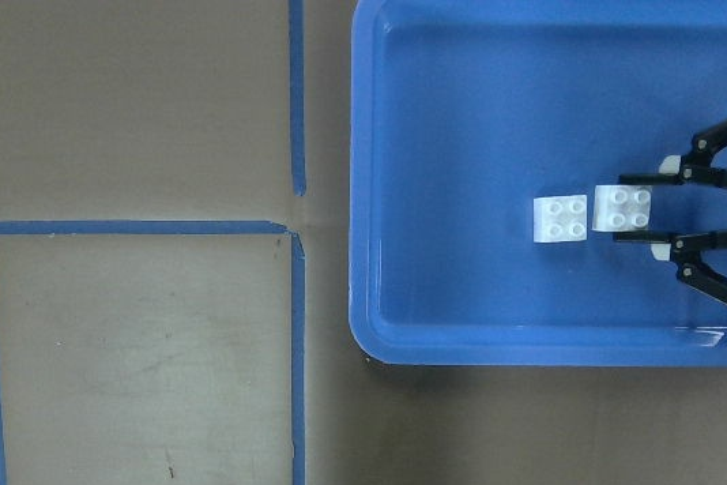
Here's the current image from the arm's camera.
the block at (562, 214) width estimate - 36 mm.
